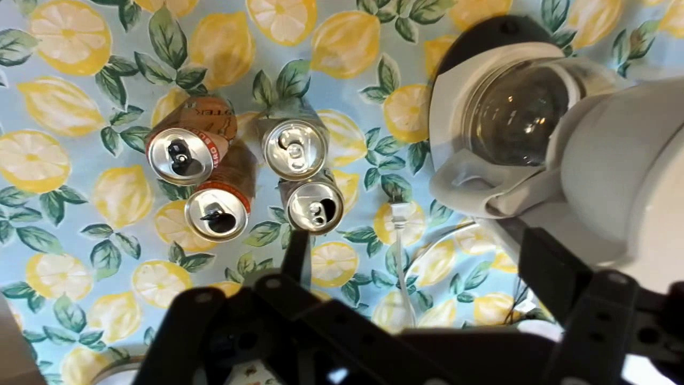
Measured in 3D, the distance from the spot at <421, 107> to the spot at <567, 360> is 45.0 cm.
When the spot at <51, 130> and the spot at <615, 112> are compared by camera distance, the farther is the spot at <51, 130>.
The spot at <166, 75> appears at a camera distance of 44.1 cm.
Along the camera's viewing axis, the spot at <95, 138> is 45.4 cm out.
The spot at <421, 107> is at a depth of 49.8 cm.
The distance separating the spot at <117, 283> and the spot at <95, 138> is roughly 19.6 cm.
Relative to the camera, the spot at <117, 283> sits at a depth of 52.4 cm.
